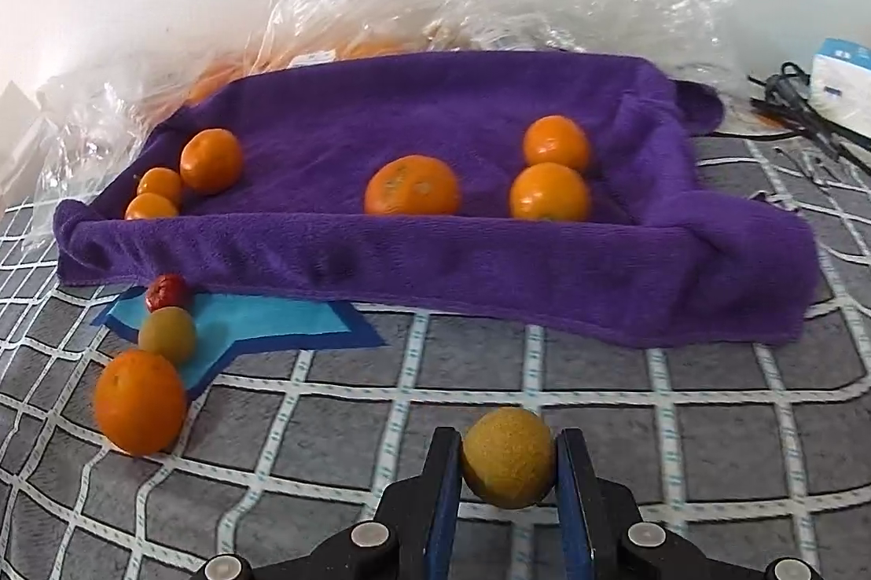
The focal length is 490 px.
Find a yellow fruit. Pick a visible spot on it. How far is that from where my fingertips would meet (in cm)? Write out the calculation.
Where the fingertips would meet: at (511, 454), depth ≈ 12.9 cm
Yellow fruit: at (509, 467), depth ≈ 10.6 cm
Forward = object depth − fingertip depth = 10.6 − 12.9 = -2.3 cm
Right of the fingertips ≈ -0.1 cm
Down from the fingertips ≈ -0.3 cm
Total distance = √(forward² + right² + down²) = √((-2.3)² + (-0.1)² + (-0.3)²) = 2.3 cm
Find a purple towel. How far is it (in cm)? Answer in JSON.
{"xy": [420, 265], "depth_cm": 17.1}
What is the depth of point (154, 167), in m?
0.251
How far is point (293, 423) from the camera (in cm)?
15.1
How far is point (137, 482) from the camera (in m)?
0.131
